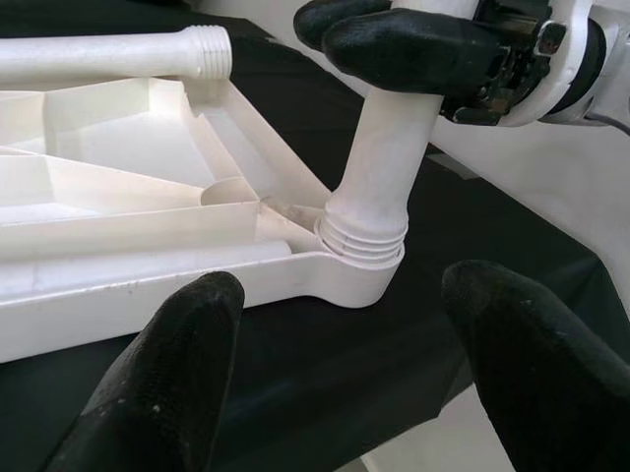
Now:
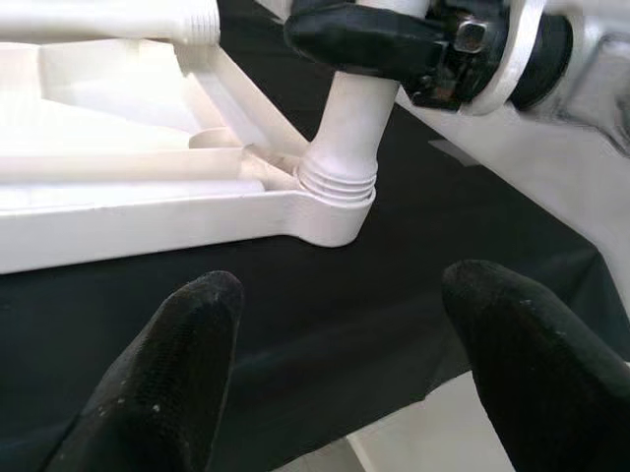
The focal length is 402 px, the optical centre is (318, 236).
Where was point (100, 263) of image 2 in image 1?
[111, 341]
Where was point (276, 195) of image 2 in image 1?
[297, 258]
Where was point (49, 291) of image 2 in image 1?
[56, 380]
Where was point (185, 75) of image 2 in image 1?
[196, 115]
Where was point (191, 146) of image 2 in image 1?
[204, 202]
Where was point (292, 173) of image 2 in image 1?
[313, 229]
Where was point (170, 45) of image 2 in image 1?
[180, 83]
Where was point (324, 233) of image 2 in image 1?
[349, 295]
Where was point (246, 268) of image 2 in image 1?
[267, 338]
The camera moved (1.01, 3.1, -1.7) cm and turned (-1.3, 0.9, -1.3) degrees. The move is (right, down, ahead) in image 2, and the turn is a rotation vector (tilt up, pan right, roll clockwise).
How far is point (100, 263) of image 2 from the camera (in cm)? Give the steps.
Same point in image 1: (111, 341)
Lens distortion: small
Corrected for the turn = (111, 341) rotated by (1.3, -0.9, 1.3) degrees = (102, 327)
Disparity in y = 327 - 263 = 64 px
Pixels from centre = 327 - 236 = 91 px
Depth = (focal length * move down - pixels from centre * move ahead) / disparity = (402 * 3.1 - 91 * (-1.7)) / 64 = (1246.2 - (-154.7)) / 64 = 1400.9 / 64 = 21.9 cm
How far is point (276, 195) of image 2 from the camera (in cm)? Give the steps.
Same point in image 1: (297, 258)
Lens distortion: small
Corrected for the turn = (297, 258) rotated by (1.3, -0.9, 1.3) degrees = (290, 248)
Disparity in y = 248 - 195 = 53 px
Pixels from centre = 248 - 236 = 12 px
Depth = (focal length * move down - pixels from centre * move ahead) / disparity = (402 * 3.1 - 12 * (-1.7)) / 53 = (1246.2 - (-20.4)) / 53 = 1266.6 / 53 = 23.9 cm
